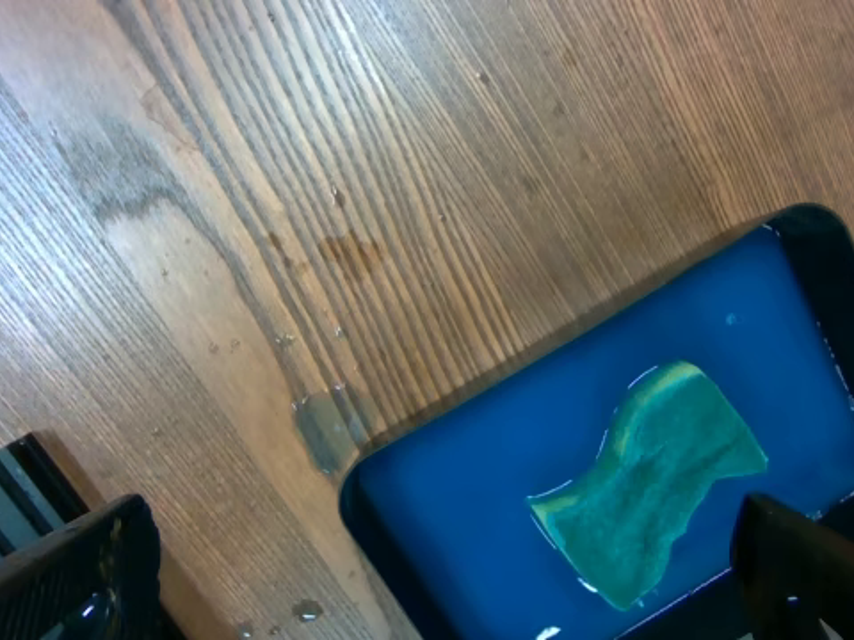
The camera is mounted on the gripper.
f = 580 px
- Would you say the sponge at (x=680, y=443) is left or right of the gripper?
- Right for the sponge at (x=680, y=443).
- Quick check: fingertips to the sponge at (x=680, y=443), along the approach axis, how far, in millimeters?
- 156 millimeters ahead.
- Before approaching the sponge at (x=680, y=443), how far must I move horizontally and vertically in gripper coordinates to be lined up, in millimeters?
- Go 115 millimeters to the right and 105 millimeters down.
